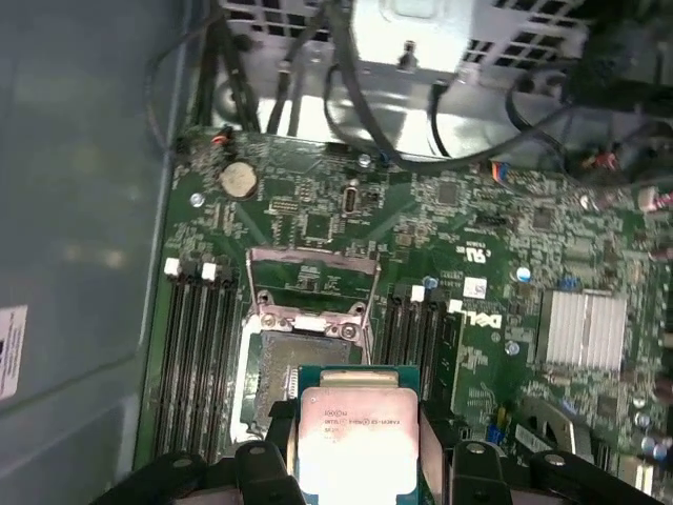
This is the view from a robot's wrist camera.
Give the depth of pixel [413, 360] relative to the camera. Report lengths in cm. 24.2 cm
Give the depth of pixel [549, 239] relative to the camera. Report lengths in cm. 24.8 cm
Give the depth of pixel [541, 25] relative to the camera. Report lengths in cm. 21.3 cm
